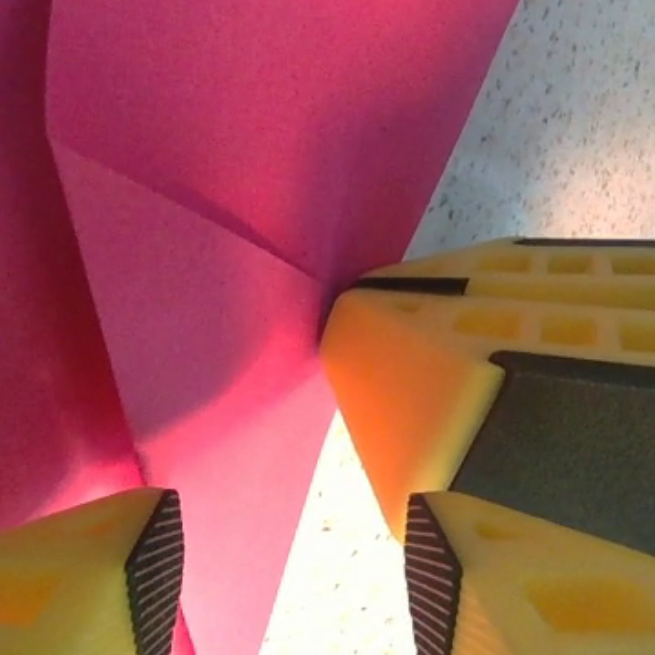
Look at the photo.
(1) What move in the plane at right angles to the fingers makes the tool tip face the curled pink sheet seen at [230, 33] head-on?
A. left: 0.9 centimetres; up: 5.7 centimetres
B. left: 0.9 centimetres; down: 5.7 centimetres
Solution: A
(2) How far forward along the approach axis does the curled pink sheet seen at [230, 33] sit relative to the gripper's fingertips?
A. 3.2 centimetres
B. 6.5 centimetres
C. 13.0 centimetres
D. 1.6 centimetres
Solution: A
